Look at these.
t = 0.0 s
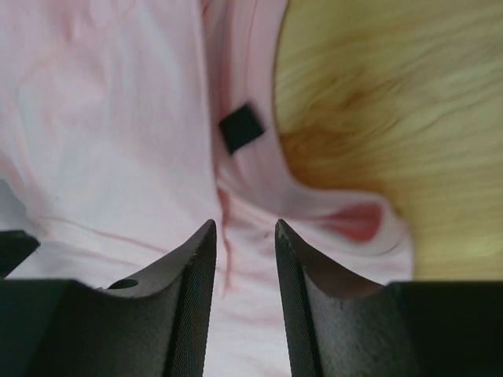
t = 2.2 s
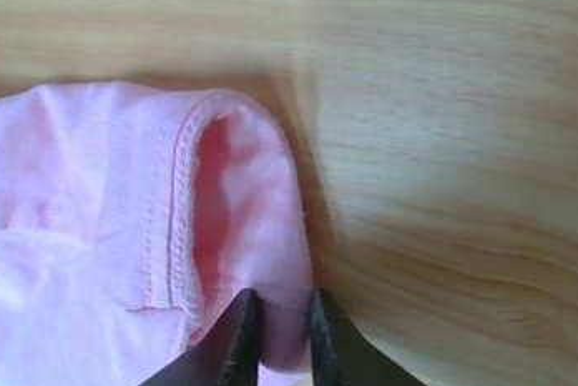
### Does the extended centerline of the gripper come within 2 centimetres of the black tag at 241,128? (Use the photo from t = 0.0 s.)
No.

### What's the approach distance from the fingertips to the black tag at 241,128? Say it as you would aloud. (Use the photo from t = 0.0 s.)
Three centimetres.

